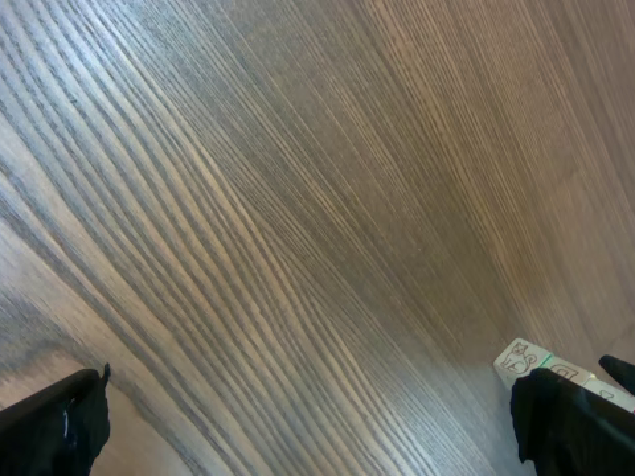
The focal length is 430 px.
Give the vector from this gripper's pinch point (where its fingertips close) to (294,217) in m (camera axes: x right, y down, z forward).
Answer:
(-0.012, -0.045, 0.147)

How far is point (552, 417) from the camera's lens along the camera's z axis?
0.084 m

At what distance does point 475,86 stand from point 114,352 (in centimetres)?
26.3

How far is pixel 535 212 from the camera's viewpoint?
0.311 m

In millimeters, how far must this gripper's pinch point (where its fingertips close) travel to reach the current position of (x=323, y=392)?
184

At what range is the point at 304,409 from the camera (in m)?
0.265

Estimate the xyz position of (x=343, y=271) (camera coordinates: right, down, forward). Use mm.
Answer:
(15, 20, 259)

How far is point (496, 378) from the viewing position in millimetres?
323

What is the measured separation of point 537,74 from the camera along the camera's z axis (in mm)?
292

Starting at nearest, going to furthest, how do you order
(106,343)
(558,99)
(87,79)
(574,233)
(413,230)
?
(87,79) → (106,343) → (413,230) → (558,99) → (574,233)

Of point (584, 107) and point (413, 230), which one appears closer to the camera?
point (413, 230)

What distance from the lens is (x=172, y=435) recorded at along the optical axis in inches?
9.31

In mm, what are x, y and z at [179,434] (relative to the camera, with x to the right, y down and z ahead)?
(-77, 110, 238)

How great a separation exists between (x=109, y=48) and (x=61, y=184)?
0.218 ft

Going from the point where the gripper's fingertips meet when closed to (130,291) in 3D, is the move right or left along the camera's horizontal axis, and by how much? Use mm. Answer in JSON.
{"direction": "left", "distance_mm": 94}

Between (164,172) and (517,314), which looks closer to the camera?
(164,172)

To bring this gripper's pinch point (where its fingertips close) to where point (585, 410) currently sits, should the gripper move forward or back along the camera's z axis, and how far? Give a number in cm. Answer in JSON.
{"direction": "back", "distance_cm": 2.1}

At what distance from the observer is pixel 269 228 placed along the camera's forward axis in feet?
0.779

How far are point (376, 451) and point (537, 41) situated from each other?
0.979ft

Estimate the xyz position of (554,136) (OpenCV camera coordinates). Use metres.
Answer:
(0.170, -0.073, 0.307)

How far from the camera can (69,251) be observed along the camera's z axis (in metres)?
0.203

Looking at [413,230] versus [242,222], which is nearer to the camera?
[242,222]

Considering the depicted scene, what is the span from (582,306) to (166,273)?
322mm

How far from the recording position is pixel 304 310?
0.254 metres

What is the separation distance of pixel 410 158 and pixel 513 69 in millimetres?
98

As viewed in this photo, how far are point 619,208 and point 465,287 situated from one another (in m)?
0.162

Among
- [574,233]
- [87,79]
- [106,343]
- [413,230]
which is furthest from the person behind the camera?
[574,233]
